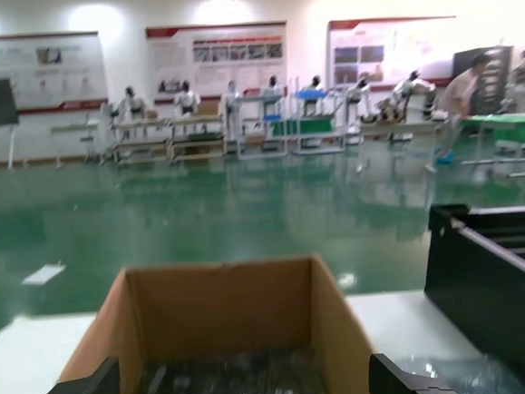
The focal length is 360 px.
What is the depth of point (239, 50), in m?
6.45
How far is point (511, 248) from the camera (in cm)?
51.8
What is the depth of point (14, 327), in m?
0.59
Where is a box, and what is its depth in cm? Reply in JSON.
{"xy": [160, 315], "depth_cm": 46.3}
